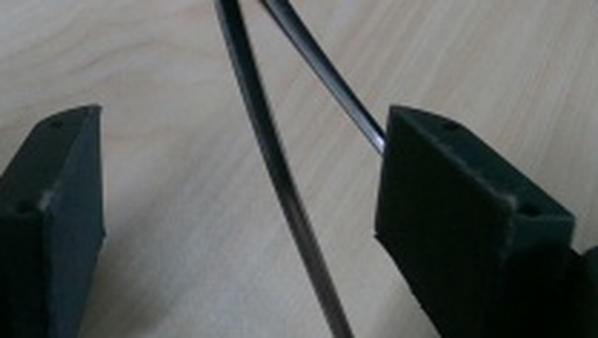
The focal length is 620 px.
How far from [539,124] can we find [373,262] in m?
0.130

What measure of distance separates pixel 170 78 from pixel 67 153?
0.081 meters

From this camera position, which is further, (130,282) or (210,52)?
(210,52)

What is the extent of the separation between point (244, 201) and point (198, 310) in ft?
0.103

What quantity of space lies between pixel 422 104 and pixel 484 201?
0.492 feet

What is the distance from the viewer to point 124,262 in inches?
5.11

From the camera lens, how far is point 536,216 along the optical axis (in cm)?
7.6

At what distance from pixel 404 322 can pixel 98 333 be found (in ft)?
0.289

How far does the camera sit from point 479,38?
27.3cm

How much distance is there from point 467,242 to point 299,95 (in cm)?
10.9

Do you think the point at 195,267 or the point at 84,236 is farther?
the point at 195,267

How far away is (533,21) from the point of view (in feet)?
1.034

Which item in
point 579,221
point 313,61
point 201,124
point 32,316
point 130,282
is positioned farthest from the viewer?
point 579,221

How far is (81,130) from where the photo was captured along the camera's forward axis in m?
0.086

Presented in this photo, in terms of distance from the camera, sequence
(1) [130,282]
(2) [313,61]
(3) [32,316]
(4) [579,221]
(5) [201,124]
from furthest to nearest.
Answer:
(4) [579,221], (2) [313,61], (5) [201,124], (1) [130,282], (3) [32,316]

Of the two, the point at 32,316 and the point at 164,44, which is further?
the point at 164,44

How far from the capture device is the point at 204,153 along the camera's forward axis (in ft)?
0.509

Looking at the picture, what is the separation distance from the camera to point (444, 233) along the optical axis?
0.090 m

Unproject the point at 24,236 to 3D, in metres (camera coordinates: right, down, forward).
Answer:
(-0.030, 0.008, 0.066)

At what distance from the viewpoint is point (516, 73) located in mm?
281

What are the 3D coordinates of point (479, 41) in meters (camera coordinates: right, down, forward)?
(0.074, -0.054, 0.272)

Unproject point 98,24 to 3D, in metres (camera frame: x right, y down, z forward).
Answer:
(-0.050, -0.036, 0.148)

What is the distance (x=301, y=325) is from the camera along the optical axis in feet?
0.507
